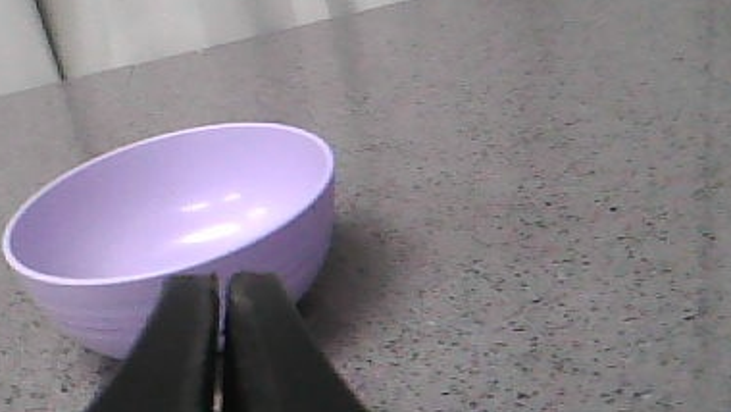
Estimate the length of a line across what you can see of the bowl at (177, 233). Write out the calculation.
Actual size ~ 11.9 cm
Opposite edges: (23, 284), (336, 182)
Size in the image = sqrt((336 - 23)**2 + (284 - 182)**2) = 329 px
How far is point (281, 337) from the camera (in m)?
0.099
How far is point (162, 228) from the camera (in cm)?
42.9
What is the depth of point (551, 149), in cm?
47.1
